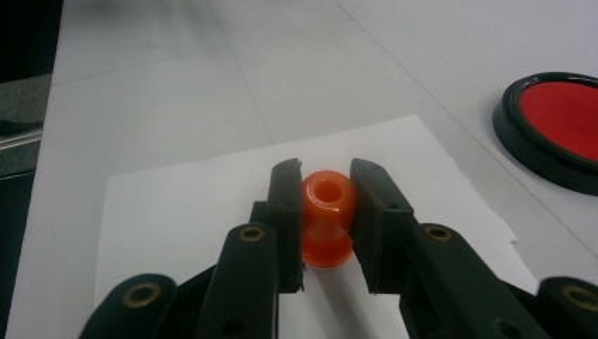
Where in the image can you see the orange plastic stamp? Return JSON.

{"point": [326, 218]}

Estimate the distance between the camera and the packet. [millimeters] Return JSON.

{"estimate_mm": null}

